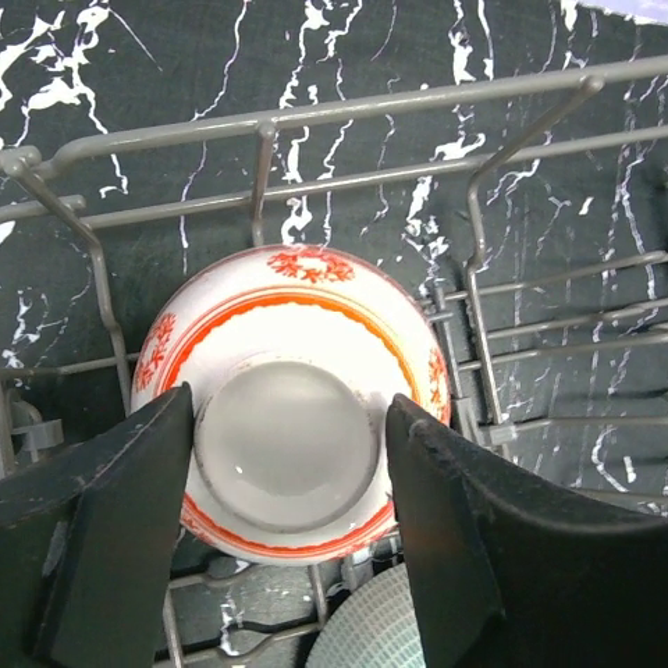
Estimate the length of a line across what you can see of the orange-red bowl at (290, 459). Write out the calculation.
Real size ~ 8.8 cm
Opposite edges: (234, 254), (359, 547)
Apparent size = sqrt((359 - 234)**2 + (547 - 254)**2) = 319 px
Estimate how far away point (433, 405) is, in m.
0.150
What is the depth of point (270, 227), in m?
0.218
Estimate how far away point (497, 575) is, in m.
0.066
